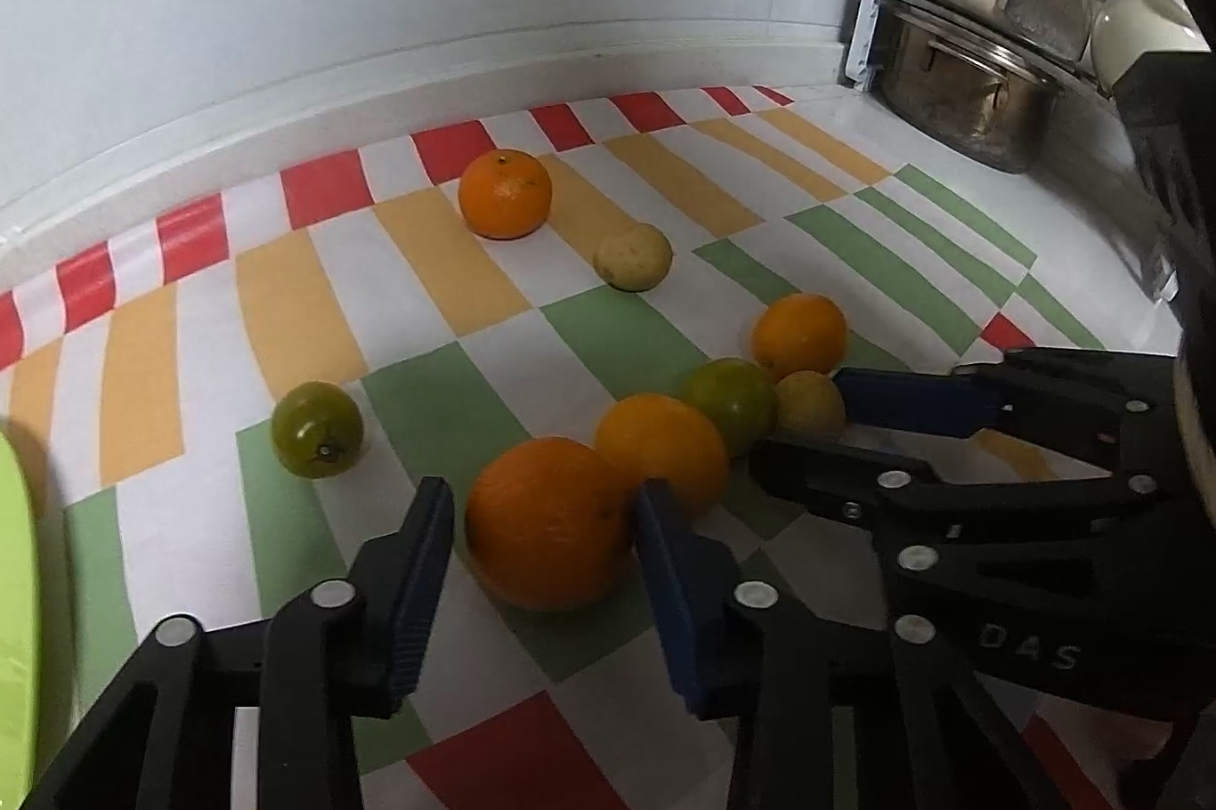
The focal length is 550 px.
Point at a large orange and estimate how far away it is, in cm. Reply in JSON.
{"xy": [547, 510], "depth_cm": 10.8}
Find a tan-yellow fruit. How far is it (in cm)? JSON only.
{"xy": [808, 401], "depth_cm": 14.7}
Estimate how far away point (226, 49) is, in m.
0.208
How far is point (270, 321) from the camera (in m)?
0.199
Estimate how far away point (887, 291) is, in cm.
22.0
